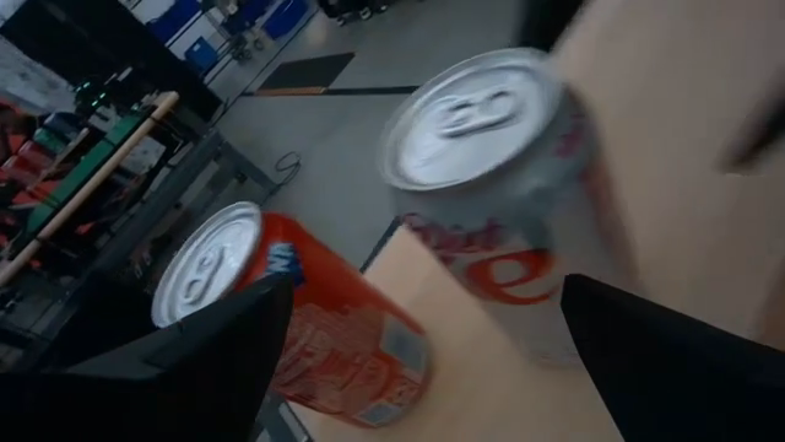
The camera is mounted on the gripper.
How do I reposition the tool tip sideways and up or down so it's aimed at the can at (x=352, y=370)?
0.028 meters to the left, 0.057 meters down.
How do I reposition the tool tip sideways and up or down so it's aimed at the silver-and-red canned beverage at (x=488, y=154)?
0.013 meters to the right, 0.038 meters up.
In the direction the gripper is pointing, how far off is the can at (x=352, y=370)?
0.037 meters.
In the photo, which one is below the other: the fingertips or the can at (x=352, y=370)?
The can at (x=352, y=370).
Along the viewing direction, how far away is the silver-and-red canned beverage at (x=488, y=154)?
0.098 meters.
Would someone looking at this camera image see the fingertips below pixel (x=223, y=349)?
No.
